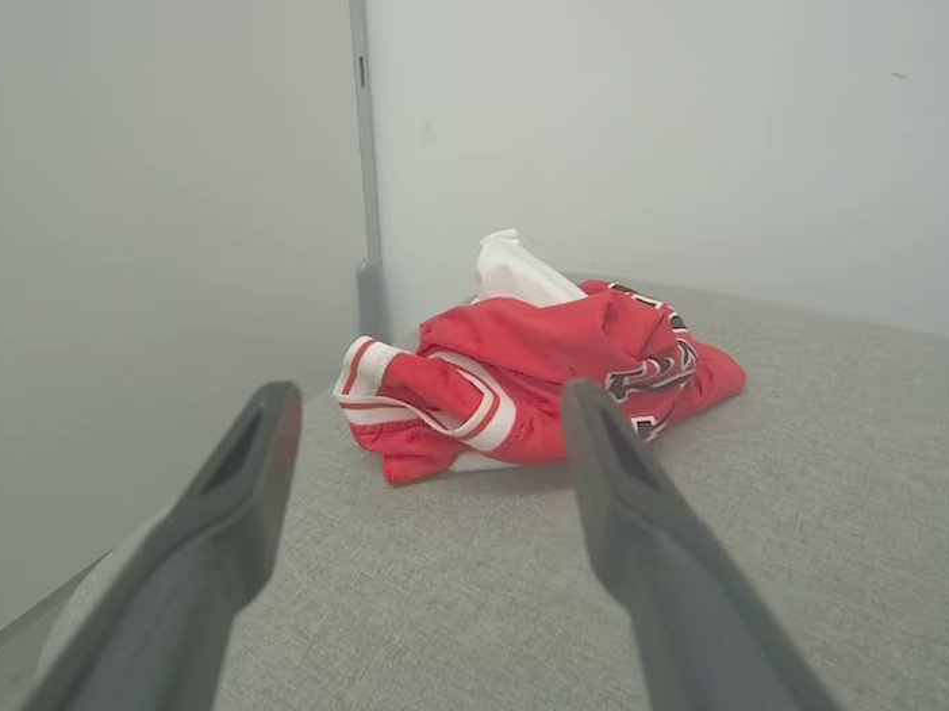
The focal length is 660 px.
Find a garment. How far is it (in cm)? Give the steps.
Position in the image: (449, 404)
Opposite edges: (525, 300), (553, 462)
Span in the image = √((553 - 525)² + (462 - 300)²) = 164 px
True span ≈ 8.4 cm
Distance = focal length · true span / span in the image = 660 · 8.4 / 164 = 33.8 cm
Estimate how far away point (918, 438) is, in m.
0.343
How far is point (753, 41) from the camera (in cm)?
63.2
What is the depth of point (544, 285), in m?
0.385
